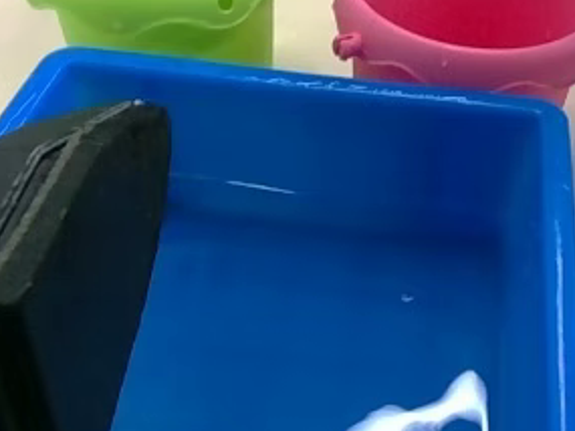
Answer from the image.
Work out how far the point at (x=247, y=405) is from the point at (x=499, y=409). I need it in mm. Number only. 81
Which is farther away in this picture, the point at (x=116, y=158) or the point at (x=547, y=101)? point at (x=547, y=101)
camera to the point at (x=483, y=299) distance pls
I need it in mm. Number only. 287
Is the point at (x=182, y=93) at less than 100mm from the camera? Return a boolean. false
